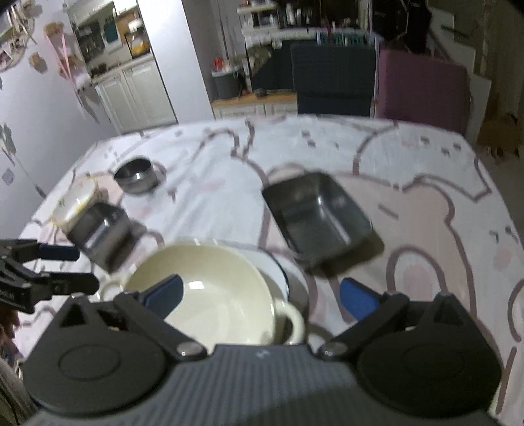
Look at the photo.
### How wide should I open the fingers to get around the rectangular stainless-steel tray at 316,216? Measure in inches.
4.2in

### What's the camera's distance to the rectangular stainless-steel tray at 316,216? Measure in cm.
34.3cm

